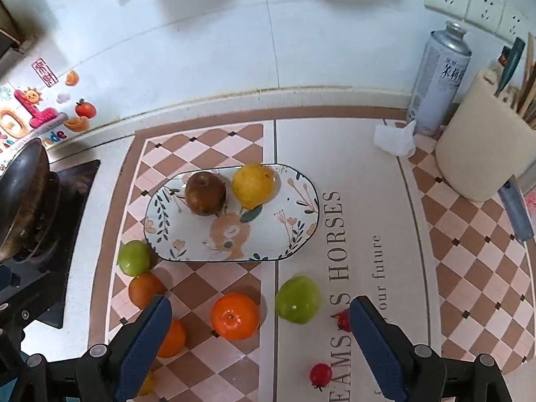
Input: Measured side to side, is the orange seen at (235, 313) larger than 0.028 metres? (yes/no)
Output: yes
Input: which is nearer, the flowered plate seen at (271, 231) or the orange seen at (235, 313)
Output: the orange
